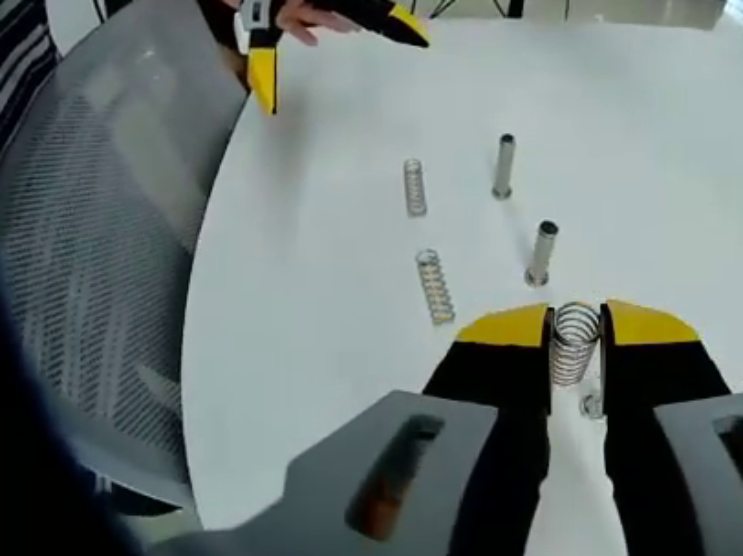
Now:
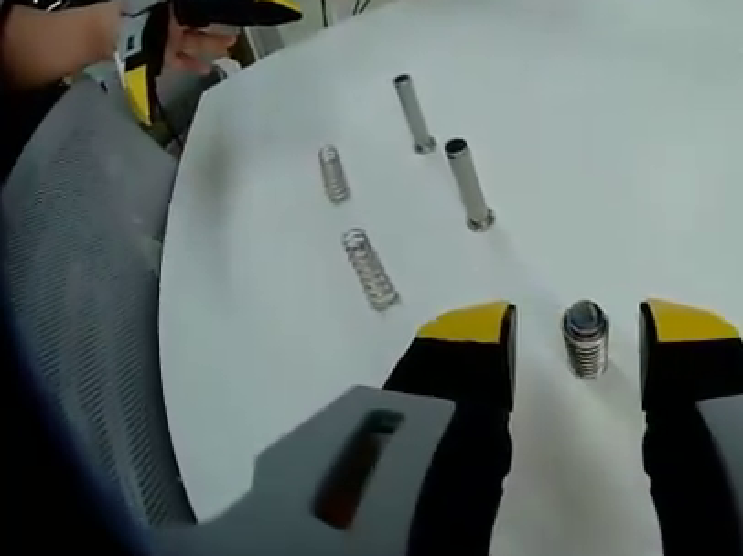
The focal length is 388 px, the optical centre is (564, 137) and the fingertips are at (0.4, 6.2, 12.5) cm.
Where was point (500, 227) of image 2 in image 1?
[549, 286]
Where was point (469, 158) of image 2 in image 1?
[553, 240]
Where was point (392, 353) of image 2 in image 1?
[432, 359]
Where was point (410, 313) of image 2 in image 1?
[456, 326]
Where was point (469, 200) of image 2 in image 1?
[536, 261]
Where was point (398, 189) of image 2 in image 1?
[471, 223]
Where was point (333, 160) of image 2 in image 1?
[416, 172]
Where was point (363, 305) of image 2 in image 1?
[424, 317]
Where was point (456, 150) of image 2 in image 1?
[548, 232]
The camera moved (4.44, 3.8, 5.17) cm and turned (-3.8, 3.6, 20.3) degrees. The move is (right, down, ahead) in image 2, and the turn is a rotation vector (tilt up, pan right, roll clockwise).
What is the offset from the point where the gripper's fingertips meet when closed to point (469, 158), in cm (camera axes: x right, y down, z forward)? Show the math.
Match in image 1: (553, 240)
Lens distortion: small
Without the rotation = (553, 240) rotated by (3.8, -3.6, -20.3) degrees = (561, 215)
Disparity in x = 561 − 469 = 92 px
Pixels from centre = 561 − 564 = -3 px
Depth = (focal length × move right − pixels from centre × move ahead) / disparity = (388 × 4.44 − (-3) × 5.17) / 92 = (1722.72 − (-15.51)) / 92 = 1738.23 / 92 = 18.9 cm
Right of the camera ≈ -4.8 cm
Down from the camera ≈ 1.0 cm
Offset = (right, down, depth) − fingertips = (-4.8, 1.0, 18.9) − (0.4, 6.2, 12.5) = (-5.2, -5.2, 6.4) cm
Between the fingers? no
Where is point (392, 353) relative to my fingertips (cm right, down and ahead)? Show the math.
Match in image 1: (432, 359)
Lens distortion: too large to triangulate
Depth ≈ 15.1 cm
Right of the camera ≈ -8.2 cm
Down from the camera ≈ 10.4 cm
Offset = (right, down, depth) − fingertips = (-8.2, 10.4, 15.1) − (0.4, 6.2, 12.5) = (-8.6, 4.2, 2.6) cm
Between the fingers? no
